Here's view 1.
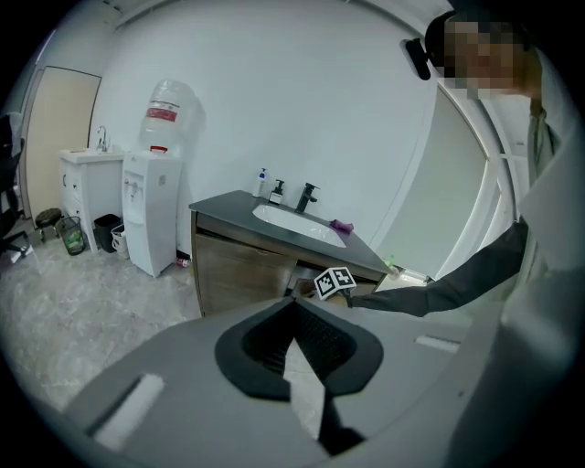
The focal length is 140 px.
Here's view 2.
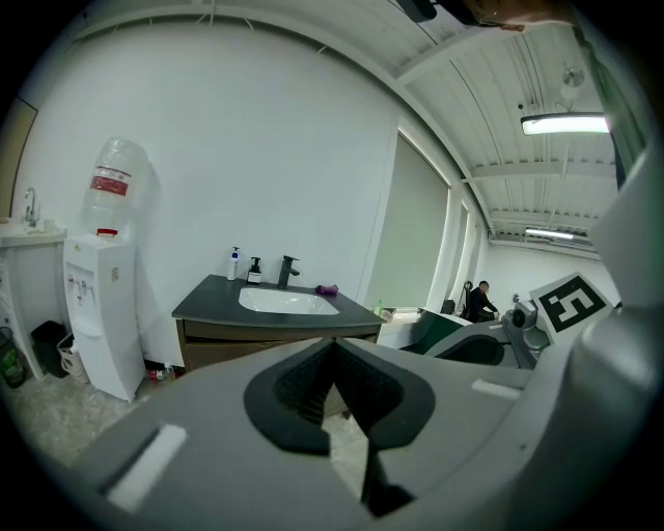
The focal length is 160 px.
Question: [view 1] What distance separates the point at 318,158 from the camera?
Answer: About 739 millimeters

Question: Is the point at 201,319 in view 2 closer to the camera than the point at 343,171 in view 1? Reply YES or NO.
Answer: YES

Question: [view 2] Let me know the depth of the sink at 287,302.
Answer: About 788 millimeters

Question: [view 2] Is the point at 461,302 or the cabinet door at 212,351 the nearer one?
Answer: The cabinet door at 212,351

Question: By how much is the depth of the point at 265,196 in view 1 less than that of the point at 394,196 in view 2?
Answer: 662 millimeters

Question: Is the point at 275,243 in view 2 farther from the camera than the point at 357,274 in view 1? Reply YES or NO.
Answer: YES

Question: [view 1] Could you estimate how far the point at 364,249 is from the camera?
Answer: About 619 millimeters

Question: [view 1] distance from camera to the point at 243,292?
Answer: About 524 millimeters

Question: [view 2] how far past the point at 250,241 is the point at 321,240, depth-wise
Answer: About 198 millimeters

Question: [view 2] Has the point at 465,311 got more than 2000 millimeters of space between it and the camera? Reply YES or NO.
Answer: YES

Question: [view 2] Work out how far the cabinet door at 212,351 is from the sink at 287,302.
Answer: About 453 millimeters

